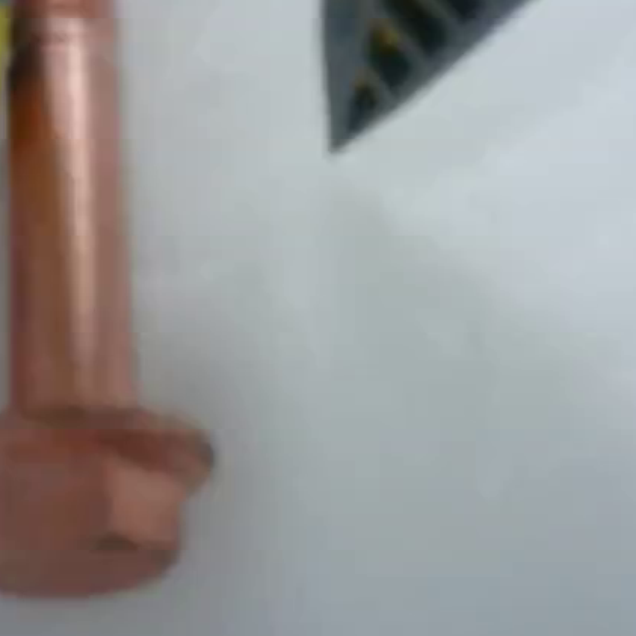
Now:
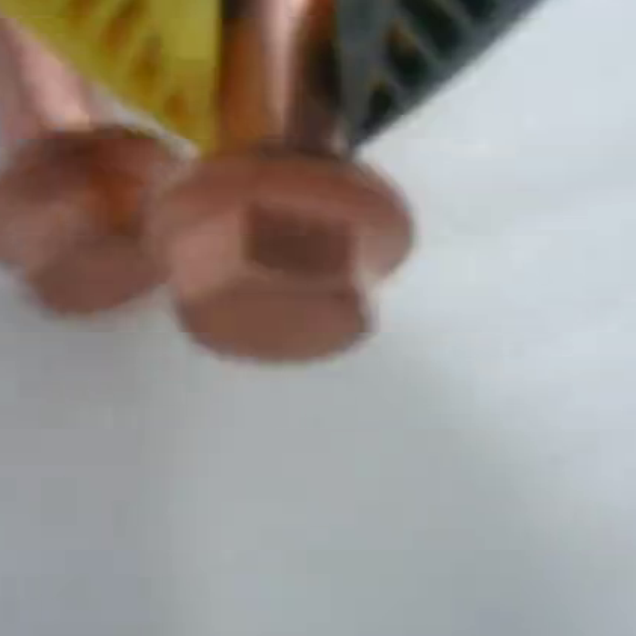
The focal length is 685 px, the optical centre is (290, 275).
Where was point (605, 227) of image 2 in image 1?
[478, 212]
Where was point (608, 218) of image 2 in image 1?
[479, 202]
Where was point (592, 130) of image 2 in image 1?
[445, 112]
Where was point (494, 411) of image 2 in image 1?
[401, 416]
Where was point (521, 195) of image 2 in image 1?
[384, 190]
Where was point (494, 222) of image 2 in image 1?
[362, 222]
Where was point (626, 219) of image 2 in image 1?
[498, 201]
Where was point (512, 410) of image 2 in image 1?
[419, 412]
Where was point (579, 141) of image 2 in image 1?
[433, 125]
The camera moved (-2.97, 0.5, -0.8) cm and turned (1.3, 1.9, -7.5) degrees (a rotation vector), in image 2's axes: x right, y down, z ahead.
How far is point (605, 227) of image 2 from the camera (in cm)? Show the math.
Same point in image 1: (478, 212)
Lens distortion: small
Without the rotation = (478, 212) rotated by (-1.3, -1.9, 7.5) degrees = (459, 251)
Disparity in x = 459 - 605 = -146 px
Pixels from centre = 459 - 290 = 169 px
Depth = (focal length · move right - pixels from centre · move ahead) / disparity = (685 · (-2.97) - 169 · (-0.8)) / (-146) = (-2034.45 - (-135.2)) / (-146) = -1899.25 / (-146) = 13.0 cm
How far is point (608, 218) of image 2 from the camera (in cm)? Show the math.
Same point in image 1: (479, 202)
Lens distortion: small
Without the rotation = (479, 202) rotated by (-1.3, -1.9, 7.5) degrees = (461, 242)
Disparity in x = 461 - 608 = -147 px
Pixels from centre = 461 - 290 = 171 px
Depth = (focal length · move right - pixels from centre · move ahead) / disparity = (685 · (-2.97) - 171 · (-0.8)) / (-147) = (-2034.45 - (-136.8)) / (-147) = -1897.65 / (-147) = 12.9 cm
